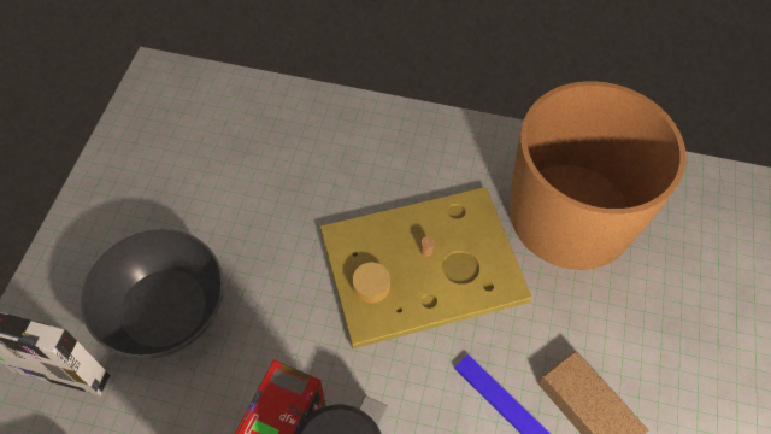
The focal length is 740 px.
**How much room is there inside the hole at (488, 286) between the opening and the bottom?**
approx. 6 mm

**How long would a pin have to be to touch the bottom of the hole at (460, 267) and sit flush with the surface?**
approx. 4 mm

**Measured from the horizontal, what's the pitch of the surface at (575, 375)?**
approx. 0°

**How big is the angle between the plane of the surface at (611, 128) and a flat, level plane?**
approx. 86°

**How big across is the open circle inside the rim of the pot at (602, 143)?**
approx. 116 mm

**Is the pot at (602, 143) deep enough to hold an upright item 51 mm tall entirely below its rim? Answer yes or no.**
yes

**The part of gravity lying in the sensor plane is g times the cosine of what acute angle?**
approx. 59°

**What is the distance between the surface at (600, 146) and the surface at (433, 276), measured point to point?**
approx. 189 mm

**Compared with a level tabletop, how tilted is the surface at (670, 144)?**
approx. 88°

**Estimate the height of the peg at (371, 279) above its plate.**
approx. 13 mm

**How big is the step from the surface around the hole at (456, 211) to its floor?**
approx. 4 mm

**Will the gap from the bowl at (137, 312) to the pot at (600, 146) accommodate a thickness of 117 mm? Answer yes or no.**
yes

